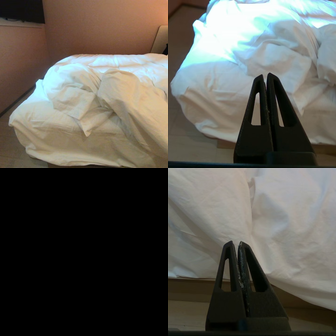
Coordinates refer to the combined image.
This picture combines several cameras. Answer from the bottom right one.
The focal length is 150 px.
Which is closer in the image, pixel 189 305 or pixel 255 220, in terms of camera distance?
pixel 255 220

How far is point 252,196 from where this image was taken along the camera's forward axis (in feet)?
1.23

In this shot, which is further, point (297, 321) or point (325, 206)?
point (297, 321)

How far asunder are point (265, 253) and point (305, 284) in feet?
0.41

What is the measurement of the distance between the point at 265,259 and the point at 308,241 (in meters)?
0.11

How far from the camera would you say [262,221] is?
1.226 feet

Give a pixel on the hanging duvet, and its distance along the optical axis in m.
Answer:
[298, 238], 0.362 m

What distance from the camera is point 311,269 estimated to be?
384 mm

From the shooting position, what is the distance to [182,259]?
464 millimetres

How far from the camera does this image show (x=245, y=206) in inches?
13.79

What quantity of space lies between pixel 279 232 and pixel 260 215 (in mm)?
64

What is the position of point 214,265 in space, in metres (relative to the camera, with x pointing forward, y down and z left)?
(0.469, 0.042, 0.120)

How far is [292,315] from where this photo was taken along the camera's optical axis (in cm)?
77.6

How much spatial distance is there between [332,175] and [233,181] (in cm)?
27.4

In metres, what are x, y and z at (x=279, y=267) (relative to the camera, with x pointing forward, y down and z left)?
(0.357, 0.036, -0.061)

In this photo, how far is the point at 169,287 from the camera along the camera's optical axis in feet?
2.13

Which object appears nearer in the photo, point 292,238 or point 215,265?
point 292,238

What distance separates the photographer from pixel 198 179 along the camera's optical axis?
0.31m
